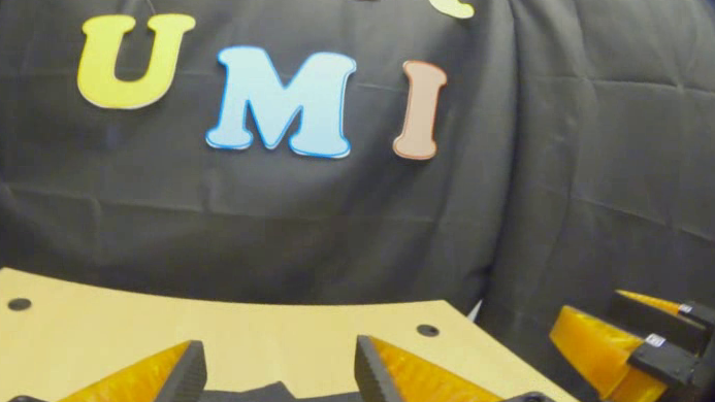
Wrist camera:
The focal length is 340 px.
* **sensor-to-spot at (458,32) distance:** 41 inches
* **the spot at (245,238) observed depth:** 35 inches
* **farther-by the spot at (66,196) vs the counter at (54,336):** 14 inches
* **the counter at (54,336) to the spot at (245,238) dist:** 23 inches
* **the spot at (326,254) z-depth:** 38 inches
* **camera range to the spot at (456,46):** 41 inches
